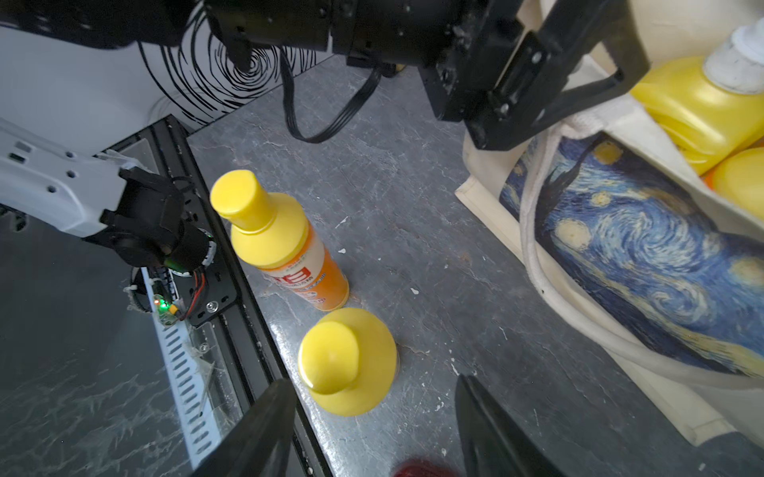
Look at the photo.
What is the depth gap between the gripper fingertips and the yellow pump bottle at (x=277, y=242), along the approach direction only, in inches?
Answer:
3.7 inches ahead.
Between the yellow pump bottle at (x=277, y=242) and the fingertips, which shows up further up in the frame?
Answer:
The yellow pump bottle at (x=277, y=242) is further up in the frame.
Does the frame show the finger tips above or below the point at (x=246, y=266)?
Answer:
In the frame, the finger tips are below the point at (x=246, y=266).
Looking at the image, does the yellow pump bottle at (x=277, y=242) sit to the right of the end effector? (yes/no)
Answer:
no
